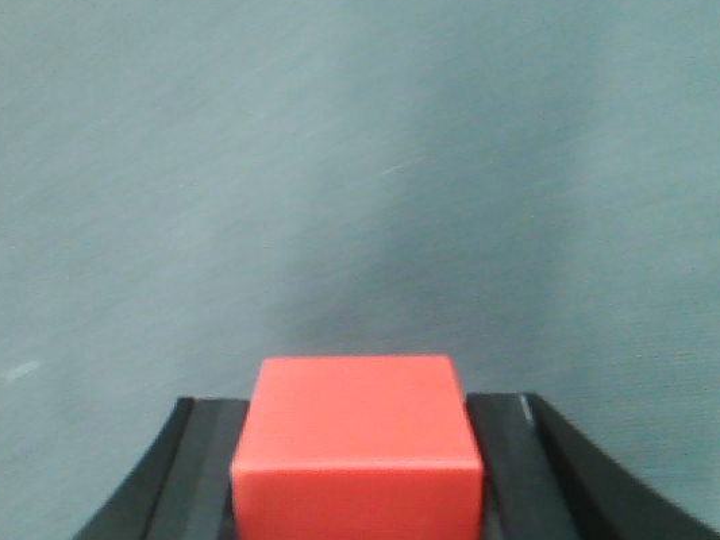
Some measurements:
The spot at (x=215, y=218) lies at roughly 8.7 inches from the camera.
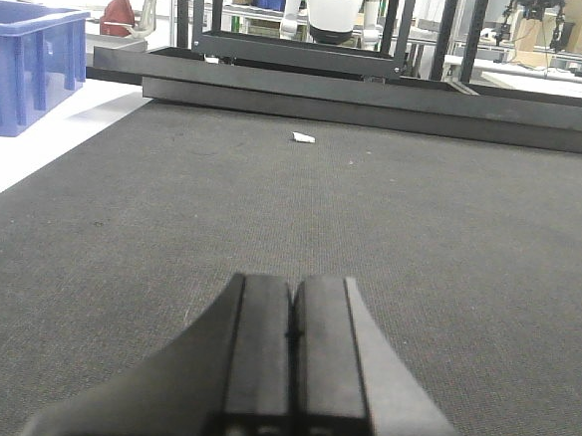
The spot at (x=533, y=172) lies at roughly 30.1 inches from the camera.
